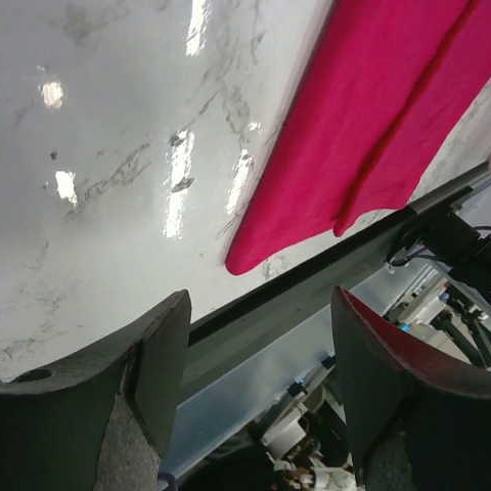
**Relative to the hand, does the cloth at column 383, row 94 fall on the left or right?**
right

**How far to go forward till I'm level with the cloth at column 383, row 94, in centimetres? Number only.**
12.2

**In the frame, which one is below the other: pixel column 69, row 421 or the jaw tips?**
pixel column 69, row 421

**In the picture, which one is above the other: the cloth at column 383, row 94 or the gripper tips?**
the cloth at column 383, row 94

